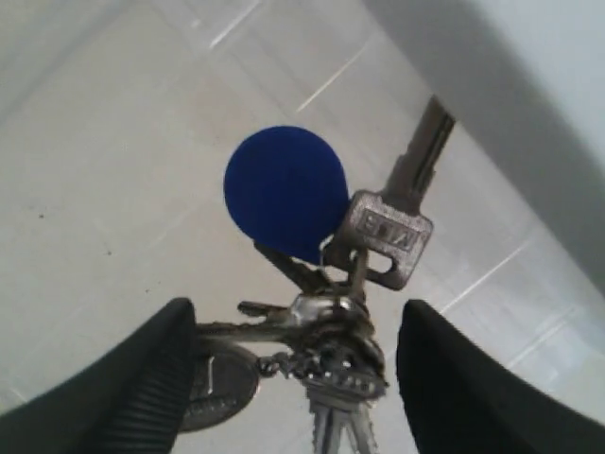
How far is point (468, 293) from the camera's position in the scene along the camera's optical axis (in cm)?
29.8

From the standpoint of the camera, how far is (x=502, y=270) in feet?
0.988

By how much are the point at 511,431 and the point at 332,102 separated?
0.746 ft

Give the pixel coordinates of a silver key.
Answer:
(392,228)

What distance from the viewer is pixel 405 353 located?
0.368 feet

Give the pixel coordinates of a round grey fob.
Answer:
[222,388]

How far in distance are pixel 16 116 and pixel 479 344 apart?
0.990 ft

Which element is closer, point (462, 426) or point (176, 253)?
point (462, 426)

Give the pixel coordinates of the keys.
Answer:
(333,323)

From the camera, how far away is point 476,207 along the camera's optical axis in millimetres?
295

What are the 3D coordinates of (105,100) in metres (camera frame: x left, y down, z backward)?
(0.105, -0.058, -0.253)

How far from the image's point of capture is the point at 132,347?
3.52 inches

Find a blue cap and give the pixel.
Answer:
[285,192]

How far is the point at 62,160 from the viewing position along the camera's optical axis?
0.251 metres

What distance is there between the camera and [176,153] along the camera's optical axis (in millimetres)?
261

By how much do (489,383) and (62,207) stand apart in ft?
0.781

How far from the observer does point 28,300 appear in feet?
0.833

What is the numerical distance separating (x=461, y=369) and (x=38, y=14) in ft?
0.864

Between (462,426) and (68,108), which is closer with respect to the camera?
(462,426)

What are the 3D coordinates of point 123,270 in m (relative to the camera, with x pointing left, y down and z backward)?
(0.099, 0.035, -0.261)
